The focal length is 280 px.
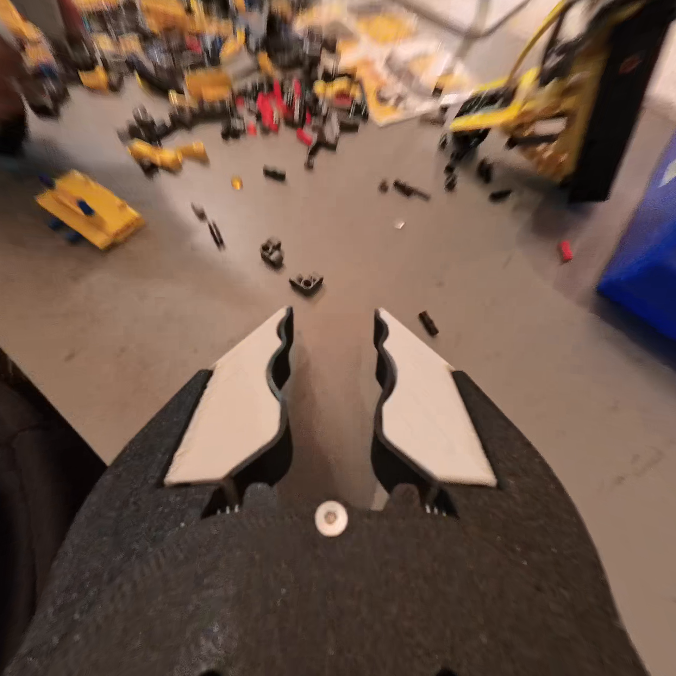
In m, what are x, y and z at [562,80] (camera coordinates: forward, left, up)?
(0.180, -0.143, 0.164)

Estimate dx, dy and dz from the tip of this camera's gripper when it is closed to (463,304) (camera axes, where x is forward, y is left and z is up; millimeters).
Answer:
(35, -83, 8)

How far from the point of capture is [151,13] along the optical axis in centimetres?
25.1

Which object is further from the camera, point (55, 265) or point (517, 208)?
point (517, 208)

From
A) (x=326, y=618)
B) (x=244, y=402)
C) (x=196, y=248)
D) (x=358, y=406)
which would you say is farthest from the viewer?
(x=196, y=248)

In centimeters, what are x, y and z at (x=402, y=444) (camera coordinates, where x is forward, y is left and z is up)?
(7.0, -1.6, -2.6)

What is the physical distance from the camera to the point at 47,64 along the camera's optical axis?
218mm

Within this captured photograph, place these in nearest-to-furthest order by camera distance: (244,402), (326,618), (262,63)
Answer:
(326,618), (244,402), (262,63)

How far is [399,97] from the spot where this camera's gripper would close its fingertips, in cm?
23.8

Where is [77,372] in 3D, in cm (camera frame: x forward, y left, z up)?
(14.9, 13.7, -1.8)

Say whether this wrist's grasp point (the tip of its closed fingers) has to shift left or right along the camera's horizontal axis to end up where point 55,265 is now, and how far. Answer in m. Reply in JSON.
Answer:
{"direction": "left", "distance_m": 0.168}

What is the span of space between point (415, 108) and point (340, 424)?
0.28 meters

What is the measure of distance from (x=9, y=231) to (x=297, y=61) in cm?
26.1

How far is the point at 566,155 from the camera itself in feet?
0.68

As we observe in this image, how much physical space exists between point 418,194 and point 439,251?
0.05 m

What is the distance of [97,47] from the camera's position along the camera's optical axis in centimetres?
22.6

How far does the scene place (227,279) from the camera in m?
0.18

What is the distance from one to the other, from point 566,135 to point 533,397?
7.27 inches

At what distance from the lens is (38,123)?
20.6cm

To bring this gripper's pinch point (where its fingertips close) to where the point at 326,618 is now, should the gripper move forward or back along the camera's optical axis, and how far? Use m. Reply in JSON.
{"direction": "back", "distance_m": 0.112}

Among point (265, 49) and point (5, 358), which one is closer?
point (5, 358)

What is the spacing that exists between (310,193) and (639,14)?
192 mm

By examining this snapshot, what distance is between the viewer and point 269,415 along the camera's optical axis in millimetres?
77

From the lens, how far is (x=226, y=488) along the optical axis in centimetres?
6.2

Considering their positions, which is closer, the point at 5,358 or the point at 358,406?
the point at 358,406

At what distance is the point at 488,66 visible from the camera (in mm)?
292

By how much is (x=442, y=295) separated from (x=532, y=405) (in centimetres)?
8.4
